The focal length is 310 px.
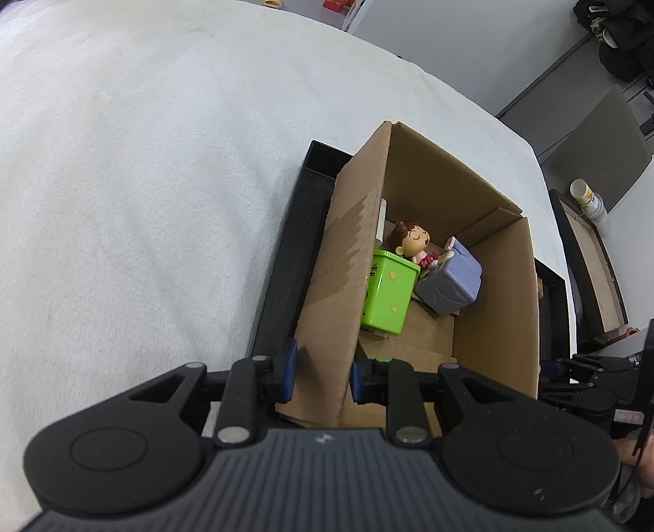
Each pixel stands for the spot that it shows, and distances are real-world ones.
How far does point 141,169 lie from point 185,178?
0.043 metres

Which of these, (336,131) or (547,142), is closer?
(336,131)

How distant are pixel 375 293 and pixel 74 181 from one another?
0.270 m

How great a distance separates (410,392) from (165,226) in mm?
211

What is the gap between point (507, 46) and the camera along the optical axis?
99.6 cm

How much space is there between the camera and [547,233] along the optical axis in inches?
17.90

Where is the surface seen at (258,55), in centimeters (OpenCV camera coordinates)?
(-9.0, -30.3, 33.5)

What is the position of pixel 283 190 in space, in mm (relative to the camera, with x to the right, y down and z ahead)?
(-37, -76, 267)

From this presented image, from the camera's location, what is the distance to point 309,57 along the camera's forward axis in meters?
0.373

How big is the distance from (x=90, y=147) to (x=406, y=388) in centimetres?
31.4

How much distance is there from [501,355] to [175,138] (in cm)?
34.5

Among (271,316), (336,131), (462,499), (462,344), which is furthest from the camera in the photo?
(336,131)

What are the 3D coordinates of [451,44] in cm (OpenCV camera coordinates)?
(64.0, -115.7, 110.8)

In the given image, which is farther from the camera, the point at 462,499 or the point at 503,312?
the point at 503,312

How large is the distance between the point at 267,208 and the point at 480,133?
1.535 feet

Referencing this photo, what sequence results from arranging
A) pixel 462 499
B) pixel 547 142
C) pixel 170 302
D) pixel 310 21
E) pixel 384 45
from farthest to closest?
1. pixel 384 45
2. pixel 547 142
3. pixel 310 21
4. pixel 170 302
5. pixel 462 499

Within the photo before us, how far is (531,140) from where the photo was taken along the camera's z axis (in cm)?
113.3

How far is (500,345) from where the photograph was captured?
0.705 feet

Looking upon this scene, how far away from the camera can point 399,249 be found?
0.844ft

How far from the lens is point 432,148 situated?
20.5cm

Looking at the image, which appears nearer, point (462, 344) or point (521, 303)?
point (521, 303)

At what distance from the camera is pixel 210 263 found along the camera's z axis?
21.9cm

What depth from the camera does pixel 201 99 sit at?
0.273 meters
